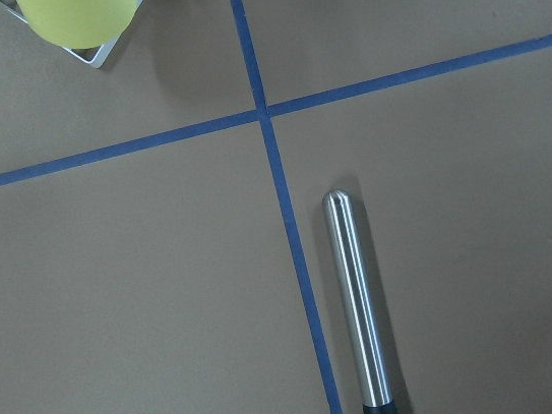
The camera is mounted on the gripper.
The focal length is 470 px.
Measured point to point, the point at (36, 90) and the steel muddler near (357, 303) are 327 millimetres apart.
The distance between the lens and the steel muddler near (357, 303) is 378 millimetres.
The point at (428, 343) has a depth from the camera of 389 millimetres.
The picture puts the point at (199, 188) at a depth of 404 millimetres.
